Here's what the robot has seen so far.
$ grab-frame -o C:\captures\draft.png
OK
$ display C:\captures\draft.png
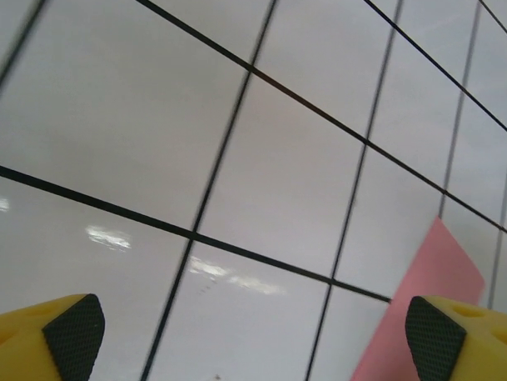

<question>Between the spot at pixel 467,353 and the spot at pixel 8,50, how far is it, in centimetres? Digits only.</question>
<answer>18.4</answer>
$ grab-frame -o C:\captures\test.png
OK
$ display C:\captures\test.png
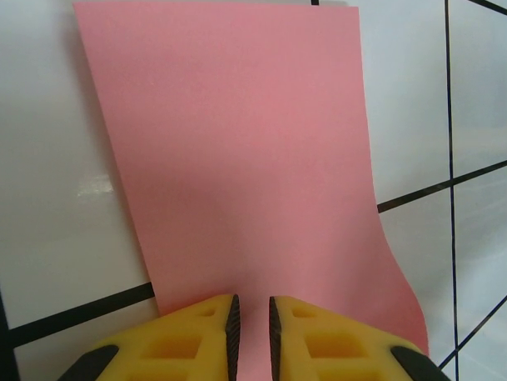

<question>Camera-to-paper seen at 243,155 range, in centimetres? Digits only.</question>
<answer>9.6</answer>
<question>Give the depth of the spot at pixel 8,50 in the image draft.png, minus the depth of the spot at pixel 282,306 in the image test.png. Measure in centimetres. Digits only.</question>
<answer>5.1</answer>
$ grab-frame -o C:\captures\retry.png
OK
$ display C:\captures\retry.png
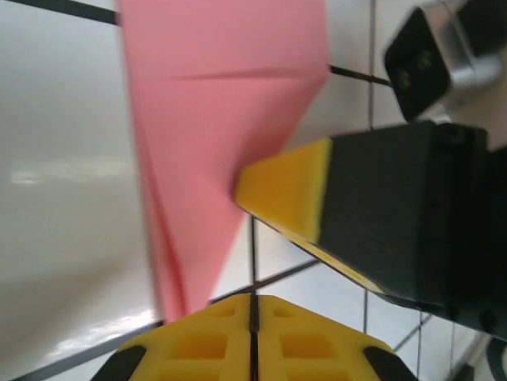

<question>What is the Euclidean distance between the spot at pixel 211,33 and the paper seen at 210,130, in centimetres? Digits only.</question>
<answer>3.5</answer>
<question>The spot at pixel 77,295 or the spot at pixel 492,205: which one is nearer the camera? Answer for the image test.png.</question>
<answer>spot at pixel 77,295</answer>
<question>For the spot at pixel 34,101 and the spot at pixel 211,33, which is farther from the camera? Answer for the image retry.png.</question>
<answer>spot at pixel 211,33</answer>
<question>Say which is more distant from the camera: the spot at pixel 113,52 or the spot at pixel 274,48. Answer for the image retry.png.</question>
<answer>spot at pixel 274,48</answer>
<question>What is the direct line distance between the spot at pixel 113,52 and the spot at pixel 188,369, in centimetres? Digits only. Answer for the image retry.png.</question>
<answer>8.7</answer>
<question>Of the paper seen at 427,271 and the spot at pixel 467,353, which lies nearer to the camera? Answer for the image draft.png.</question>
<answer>spot at pixel 467,353</answer>
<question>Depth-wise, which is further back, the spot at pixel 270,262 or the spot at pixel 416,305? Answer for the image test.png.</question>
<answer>spot at pixel 416,305</answer>
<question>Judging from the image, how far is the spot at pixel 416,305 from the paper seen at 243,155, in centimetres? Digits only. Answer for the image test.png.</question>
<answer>12.4</answer>
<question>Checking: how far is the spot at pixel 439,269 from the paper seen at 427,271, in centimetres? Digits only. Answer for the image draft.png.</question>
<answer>1.7</answer>
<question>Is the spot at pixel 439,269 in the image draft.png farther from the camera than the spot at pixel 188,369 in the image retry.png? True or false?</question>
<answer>true</answer>
